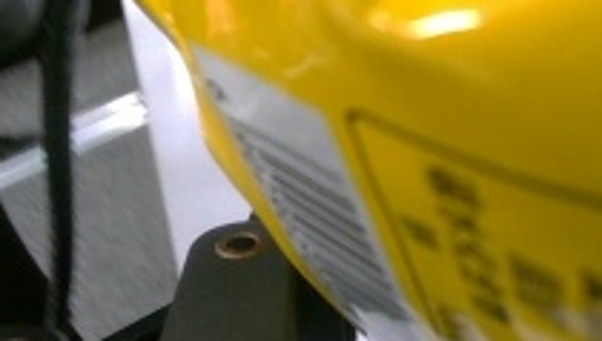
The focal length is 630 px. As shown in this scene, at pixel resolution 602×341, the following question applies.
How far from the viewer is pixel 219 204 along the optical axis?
0.217m

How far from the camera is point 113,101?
124.5 cm

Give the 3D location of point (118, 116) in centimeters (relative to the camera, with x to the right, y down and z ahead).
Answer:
(-33.3, -10.5, 122.0)

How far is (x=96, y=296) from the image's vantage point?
100.6 centimetres

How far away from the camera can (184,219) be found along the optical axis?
21.8cm

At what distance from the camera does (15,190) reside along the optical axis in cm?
117.2

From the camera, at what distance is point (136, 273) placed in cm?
101.3

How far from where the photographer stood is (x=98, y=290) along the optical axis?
101.1 cm

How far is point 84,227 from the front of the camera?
1083mm

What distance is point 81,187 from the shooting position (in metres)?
1.137

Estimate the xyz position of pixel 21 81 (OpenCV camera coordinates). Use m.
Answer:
(-0.557, -0.184, 1.342)

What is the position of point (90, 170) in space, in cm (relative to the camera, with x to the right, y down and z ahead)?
(-35.9, -0.4, 115.3)
